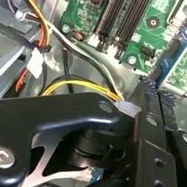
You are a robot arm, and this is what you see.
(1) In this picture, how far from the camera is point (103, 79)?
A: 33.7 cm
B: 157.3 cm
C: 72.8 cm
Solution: A
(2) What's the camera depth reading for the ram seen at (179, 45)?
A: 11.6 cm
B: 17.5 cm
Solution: B
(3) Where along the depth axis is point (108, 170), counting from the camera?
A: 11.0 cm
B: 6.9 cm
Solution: A
